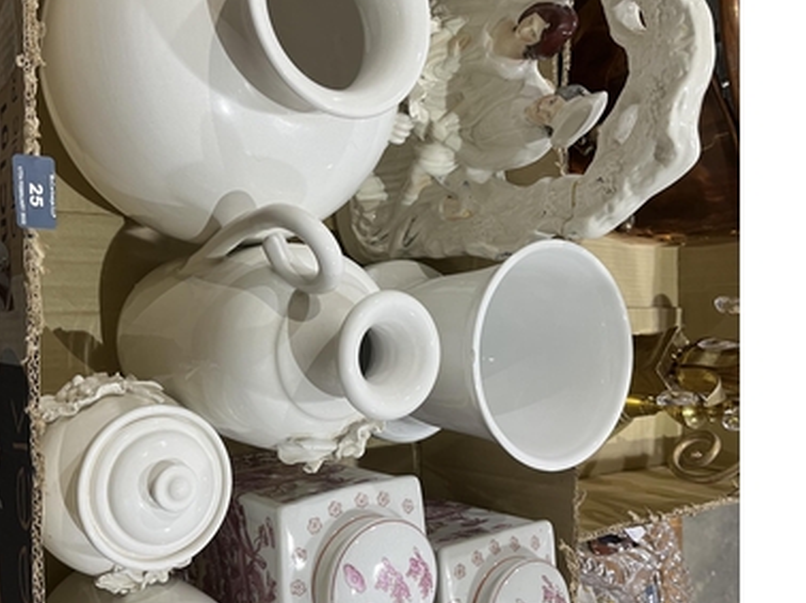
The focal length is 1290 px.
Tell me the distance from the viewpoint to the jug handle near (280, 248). 87.1 cm
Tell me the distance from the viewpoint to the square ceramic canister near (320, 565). 99.5 cm
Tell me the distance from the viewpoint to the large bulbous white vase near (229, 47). 87.4 cm
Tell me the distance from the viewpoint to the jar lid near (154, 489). 87.5 cm
